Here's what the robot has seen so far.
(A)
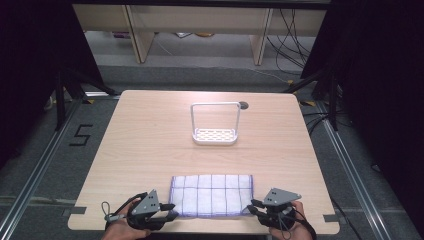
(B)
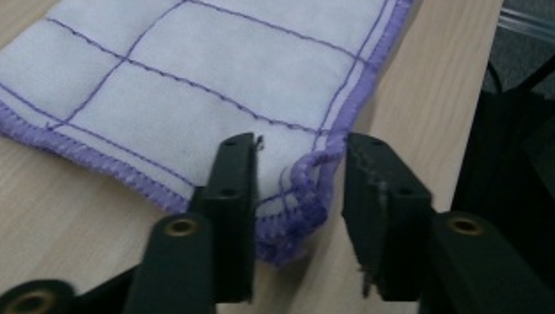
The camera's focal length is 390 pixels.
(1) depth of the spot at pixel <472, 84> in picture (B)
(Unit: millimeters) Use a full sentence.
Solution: The camera sees the spot at pixel <472, 84> in picture (B) at a depth of 163 mm.
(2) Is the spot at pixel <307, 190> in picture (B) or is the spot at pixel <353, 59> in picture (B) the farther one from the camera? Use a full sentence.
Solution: Between the spot at pixel <307, 190> in picture (B) and the spot at pixel <353, 59> in picture (B), the one lying at greater depth is the spot at pixel <353, 59> in picture (B).
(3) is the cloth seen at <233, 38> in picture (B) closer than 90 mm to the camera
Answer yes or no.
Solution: No
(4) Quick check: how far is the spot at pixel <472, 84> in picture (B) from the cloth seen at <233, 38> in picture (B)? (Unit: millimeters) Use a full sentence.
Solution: The distance of the spot at pixel <472, 84> in picture (B) from the cloth seen at <233, 38> in picture (B) is about 103 mm.
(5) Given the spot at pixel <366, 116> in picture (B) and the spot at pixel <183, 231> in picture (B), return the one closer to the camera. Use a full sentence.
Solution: Out of the spot at pixel <366, 116> in picture (B) and the spot at pixel <183, 231> in picture (B), closest to the camera is the spot at pixel <183, 231> in picture (B).
